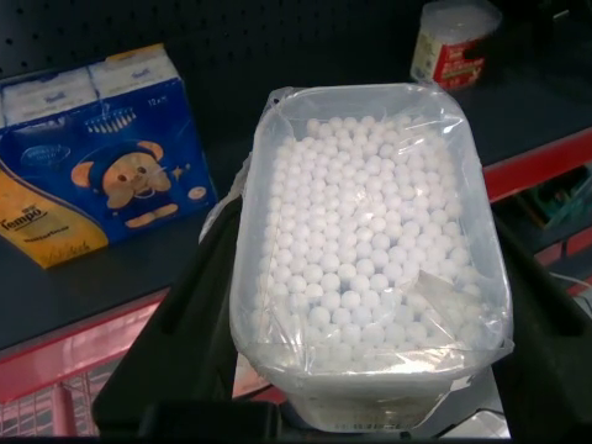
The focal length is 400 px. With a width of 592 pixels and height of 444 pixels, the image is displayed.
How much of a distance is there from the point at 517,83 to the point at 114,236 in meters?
0.496

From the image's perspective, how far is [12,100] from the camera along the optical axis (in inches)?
10.23

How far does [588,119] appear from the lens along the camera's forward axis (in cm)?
45.7

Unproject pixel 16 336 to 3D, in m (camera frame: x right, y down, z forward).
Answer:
(-0.214, 0.088, 0.319)

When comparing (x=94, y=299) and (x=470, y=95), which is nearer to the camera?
(x=94, y=299)

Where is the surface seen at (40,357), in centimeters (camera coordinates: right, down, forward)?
(-19.9, 10.5, 32.2)

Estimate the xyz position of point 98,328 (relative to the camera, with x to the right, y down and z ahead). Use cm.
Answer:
(-15.8, 8.6, 33.0)

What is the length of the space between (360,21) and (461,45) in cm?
16.3

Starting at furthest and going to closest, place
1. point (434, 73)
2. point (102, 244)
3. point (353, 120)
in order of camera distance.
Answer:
point (434, 73), point (102, 244), point (353, 120)

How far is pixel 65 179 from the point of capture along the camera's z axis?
287mm

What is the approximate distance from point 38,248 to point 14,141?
0.105 m

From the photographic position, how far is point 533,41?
21.43 inches

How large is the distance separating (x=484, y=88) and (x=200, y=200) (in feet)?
1.230

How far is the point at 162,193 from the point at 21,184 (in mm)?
96

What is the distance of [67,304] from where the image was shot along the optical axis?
1.094 feet

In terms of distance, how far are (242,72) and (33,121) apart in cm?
31.6

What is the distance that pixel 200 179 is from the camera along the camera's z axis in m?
0.350

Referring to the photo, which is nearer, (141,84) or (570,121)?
(141,84)

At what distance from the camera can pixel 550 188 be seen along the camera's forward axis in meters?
0.802

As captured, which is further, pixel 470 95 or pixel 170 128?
pixel 470 95

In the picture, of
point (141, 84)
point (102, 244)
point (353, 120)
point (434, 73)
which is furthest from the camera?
point (434, 73)

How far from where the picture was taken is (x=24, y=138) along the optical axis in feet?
0.829

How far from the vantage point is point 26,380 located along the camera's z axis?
12.84 inches
